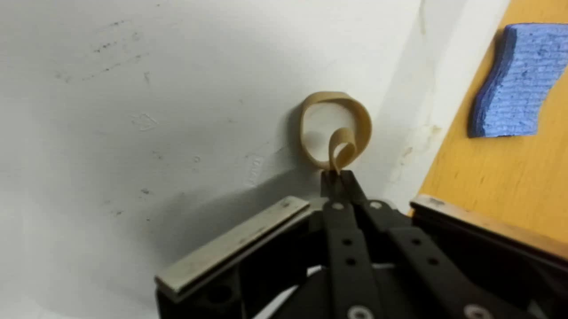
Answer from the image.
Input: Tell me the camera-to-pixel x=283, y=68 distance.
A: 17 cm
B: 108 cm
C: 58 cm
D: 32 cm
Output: A
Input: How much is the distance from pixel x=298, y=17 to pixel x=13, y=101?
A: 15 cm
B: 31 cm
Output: A
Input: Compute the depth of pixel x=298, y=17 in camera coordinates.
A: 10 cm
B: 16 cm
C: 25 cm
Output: B
